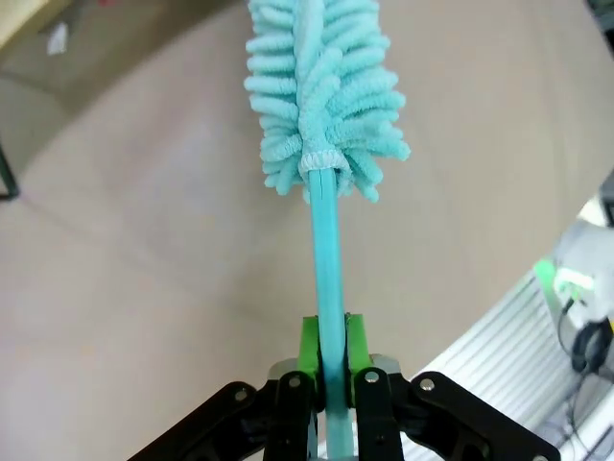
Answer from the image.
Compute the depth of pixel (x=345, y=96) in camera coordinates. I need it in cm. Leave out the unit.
11.7
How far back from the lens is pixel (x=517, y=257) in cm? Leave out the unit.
35.2
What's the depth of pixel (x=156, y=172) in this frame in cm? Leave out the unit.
28.0
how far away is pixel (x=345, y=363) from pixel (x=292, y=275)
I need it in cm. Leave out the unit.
19.2
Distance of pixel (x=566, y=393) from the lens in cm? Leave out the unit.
57.6
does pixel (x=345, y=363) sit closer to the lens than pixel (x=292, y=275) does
Yep
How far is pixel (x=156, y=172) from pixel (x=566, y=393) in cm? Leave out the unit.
87.2
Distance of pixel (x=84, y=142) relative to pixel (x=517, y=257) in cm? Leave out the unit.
46.6
